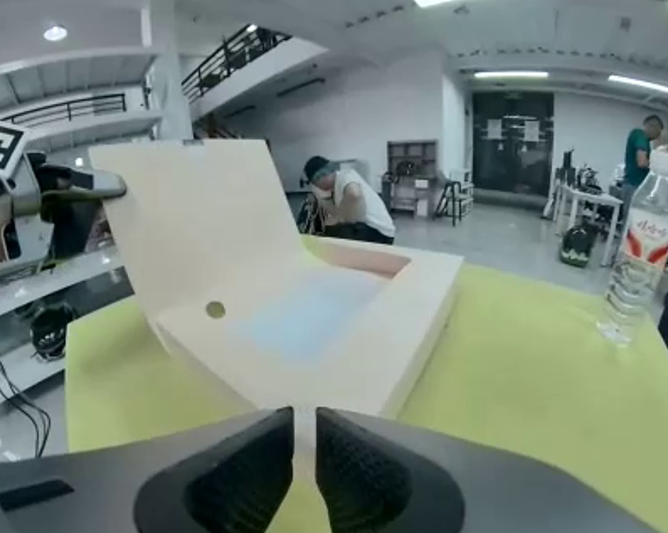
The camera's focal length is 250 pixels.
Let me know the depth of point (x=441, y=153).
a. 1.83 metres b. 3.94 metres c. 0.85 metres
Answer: b
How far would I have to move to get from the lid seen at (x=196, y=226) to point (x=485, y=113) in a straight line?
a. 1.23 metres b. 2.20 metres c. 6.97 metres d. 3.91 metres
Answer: c
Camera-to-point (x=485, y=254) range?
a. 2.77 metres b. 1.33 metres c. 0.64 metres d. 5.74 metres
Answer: a
